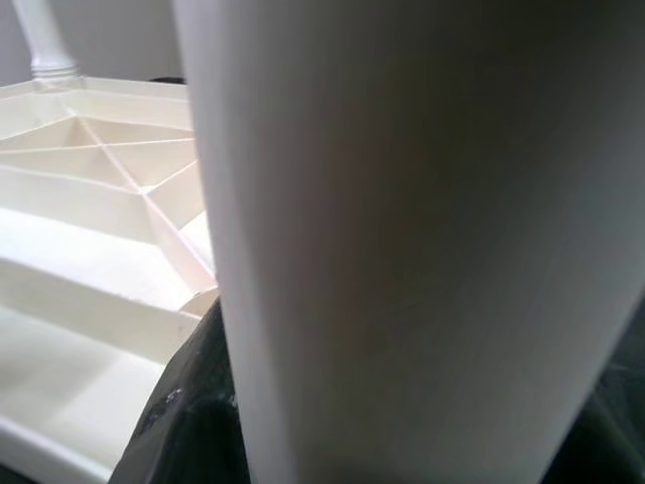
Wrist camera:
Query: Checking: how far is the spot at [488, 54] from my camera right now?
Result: About 3.9 centimeters
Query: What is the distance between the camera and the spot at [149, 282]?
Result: About 18.9 centimeters
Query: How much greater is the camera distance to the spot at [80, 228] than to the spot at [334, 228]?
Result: About 17.5 centimeters
